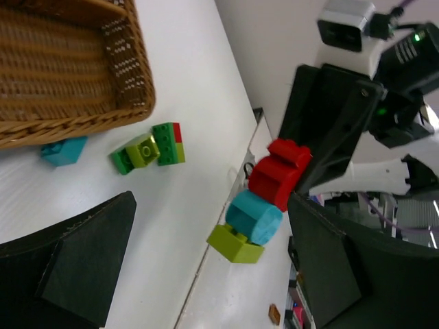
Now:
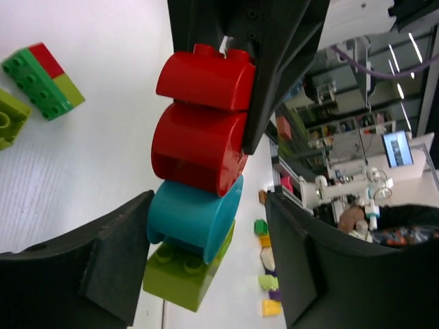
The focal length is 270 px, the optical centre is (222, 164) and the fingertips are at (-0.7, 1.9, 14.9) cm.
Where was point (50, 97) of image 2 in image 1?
[169, 151]
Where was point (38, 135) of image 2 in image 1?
[150, 171]
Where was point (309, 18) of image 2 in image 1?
[341, 152]
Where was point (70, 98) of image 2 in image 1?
[178, 156]
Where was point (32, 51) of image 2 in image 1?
[173, 124]
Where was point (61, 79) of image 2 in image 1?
[179, 144]
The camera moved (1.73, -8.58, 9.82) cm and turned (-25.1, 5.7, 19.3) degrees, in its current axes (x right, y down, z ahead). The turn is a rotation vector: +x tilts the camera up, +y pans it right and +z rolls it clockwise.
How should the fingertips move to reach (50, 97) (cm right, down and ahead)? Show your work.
Same point in image 1: (169, 151)
Lens distortion: small
With the camera's turn undone = (169, 151) rotated by (25.1, -5.7, -19.3) degrees = (110, 49)
Disparity in x = 110 - 50 = 60 px
Pixels from centre = 110 - 222 = -112 px
Depth = (focal length * move right - pixels from centre * move ahead) / disparity = (270 * 1.73 - (-112) * 9.82) / 60 = (467.1 - (-1099.84)) / 60 = 1566.94 / 60 = 26.1 cm
Right of the camera ~ -16.8 cm
Down from the camera ~ -6.6 cm
Offset = (right, down, depth) - fingertips = (-16.8, -6.6, 26.1) - (-0.7, 1.9, 14.9) = (-16.1, -8.5, 11.2) cm
Would closing now pinch that exact spot? no
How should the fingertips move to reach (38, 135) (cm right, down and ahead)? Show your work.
Same point in image 1: (150, 171)
Lens distortion: small
With the camera's turn undone = (150, 171) rotated by (25.1, -5.7, -19.3) degrees = (100, 79)
Disparity in x = 100 - 38 = 62 px
Pixels from centre = 100 - 222 = -122 px
Depth = (focal length * move right - pixels from centre * move ahead) / disparity = (270 * 1.73 - (-122) * 9.82) / 62 = (467.1 - (-1198.04)) / 62 = 1665.14 / 62 = 26.9 cm
Right of the camera ~ -18.6 cm
Down from the camera ~ -3.0 cm
Offset = (right, down, depth) - fingertips = (-18.6, -3.0, 26.9) - (-0.7, 1.9, 14.9) = (-17.9, -4.9, 12.0) cm
Would closing now pinch that exact spot? no
